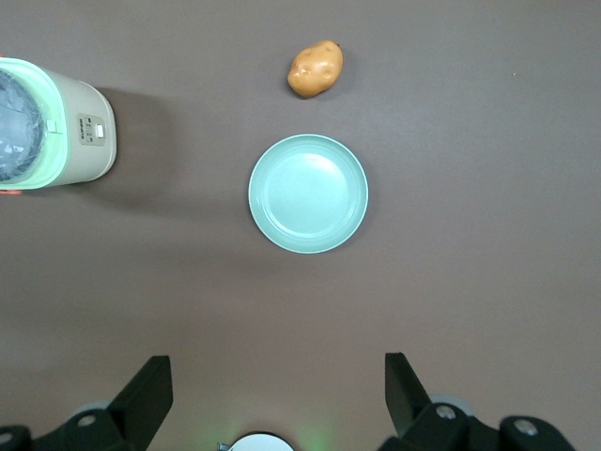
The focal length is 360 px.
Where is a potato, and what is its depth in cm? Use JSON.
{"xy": [315, 68], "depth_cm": 53.4}
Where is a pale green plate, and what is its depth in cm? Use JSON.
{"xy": [308, 194], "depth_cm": 61.4}
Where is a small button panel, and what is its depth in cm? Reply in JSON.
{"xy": [92, 130], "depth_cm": 51.8}
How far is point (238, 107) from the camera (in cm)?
59.9
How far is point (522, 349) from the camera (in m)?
0.67
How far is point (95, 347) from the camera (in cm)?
68.5
